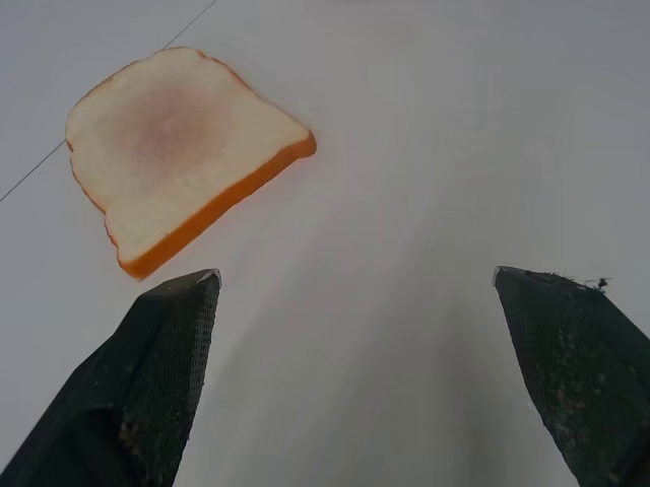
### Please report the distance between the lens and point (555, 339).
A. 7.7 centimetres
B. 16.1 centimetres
A. 7.7 centimetres

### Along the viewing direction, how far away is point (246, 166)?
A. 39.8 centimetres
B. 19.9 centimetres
B. 19.9 centimetres

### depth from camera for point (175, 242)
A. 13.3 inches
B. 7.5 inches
B. 7.5 inches

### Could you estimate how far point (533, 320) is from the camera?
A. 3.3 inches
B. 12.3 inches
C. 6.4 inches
A. 3.3 inches

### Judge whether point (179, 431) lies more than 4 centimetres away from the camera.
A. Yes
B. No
A. Yes

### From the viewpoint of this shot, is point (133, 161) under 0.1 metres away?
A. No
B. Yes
A. No

